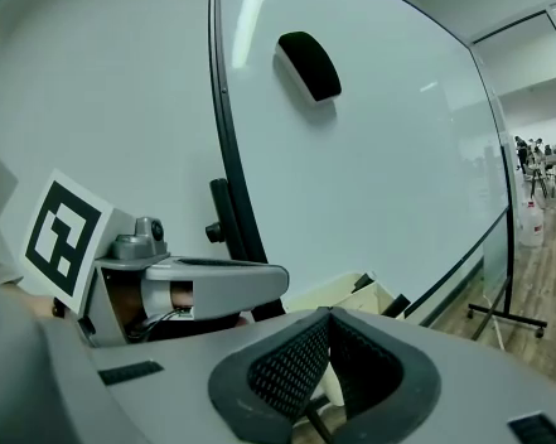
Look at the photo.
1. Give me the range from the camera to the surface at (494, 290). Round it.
about 92 cm
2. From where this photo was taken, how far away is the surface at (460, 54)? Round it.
about 46 cm
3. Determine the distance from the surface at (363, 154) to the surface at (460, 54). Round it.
about 102 cm
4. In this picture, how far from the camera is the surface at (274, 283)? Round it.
about 13 cm
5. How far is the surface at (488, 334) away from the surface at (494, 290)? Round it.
about 56 cm
